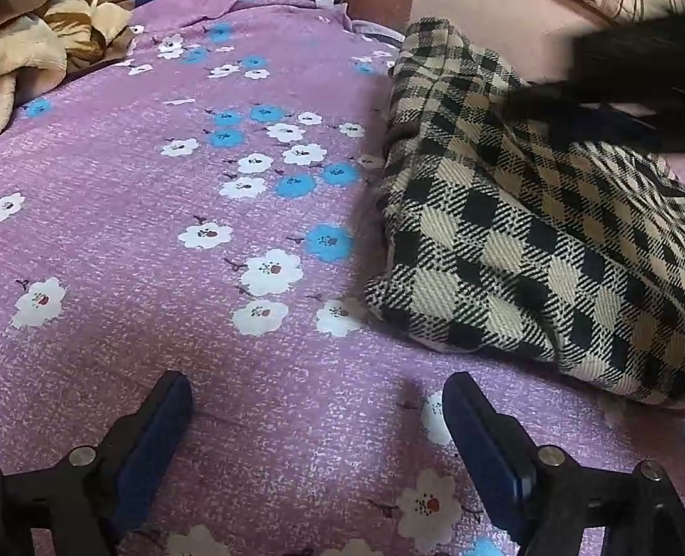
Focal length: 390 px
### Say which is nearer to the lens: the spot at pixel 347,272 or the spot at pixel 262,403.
spot at pixel 262,403

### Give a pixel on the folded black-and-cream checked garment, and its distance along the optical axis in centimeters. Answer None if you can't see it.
539,237, 13.5 centimeters

